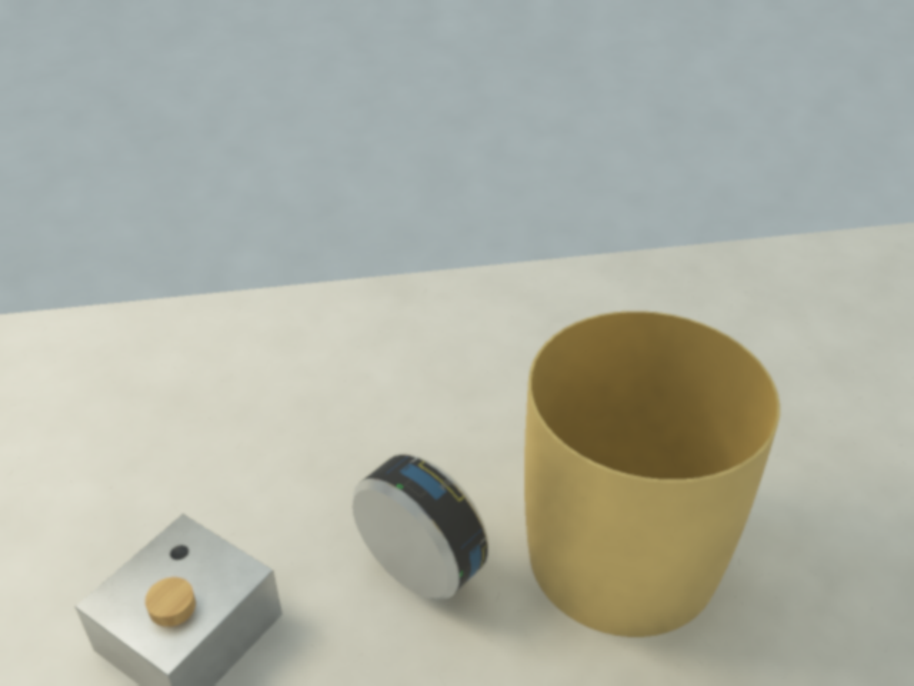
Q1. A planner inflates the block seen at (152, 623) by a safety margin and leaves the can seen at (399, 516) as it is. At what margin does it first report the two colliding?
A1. 2.4 inches

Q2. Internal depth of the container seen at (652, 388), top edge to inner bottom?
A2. 5.5 inches

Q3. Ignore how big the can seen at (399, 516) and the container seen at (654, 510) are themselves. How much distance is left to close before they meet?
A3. 1.0 inches

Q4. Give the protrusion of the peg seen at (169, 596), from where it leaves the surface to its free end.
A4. 0.4 inches

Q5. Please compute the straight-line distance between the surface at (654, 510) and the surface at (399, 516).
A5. 5.8 inches

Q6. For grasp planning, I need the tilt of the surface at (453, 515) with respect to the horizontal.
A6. 40°

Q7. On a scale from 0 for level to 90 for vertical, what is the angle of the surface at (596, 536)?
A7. 89°

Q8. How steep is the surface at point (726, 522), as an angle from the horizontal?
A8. 89°

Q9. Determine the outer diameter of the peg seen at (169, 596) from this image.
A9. 1.0 inches

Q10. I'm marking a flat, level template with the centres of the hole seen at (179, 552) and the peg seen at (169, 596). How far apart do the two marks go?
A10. 1.4 inches

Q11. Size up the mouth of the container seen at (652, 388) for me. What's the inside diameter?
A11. 5.1 inches

